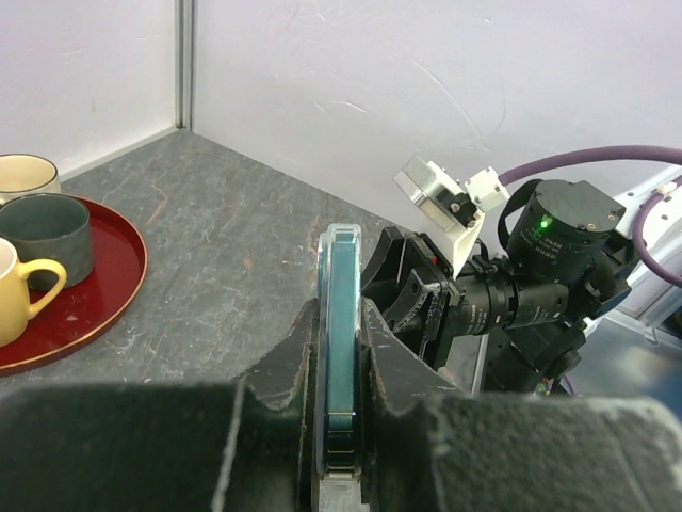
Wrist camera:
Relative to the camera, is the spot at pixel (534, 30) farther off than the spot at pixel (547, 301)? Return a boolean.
true
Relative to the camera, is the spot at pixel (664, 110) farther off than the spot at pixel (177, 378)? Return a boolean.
true
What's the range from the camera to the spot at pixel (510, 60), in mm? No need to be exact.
643
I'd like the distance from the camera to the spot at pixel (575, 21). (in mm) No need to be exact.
588
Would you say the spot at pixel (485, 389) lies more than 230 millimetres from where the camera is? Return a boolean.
true
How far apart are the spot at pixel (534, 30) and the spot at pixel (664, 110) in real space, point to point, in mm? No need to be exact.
225
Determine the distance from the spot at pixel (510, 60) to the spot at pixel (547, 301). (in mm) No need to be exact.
478
